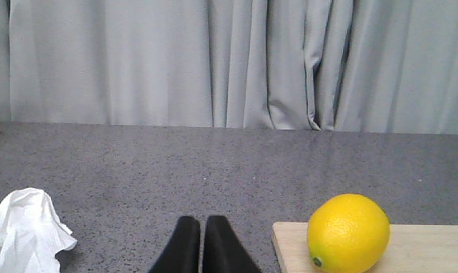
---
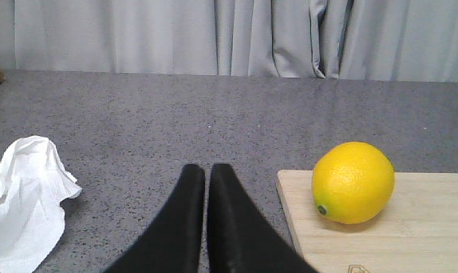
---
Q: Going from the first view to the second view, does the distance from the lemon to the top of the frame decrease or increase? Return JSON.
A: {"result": "decrease"}
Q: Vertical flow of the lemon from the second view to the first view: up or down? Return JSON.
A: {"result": "down"}
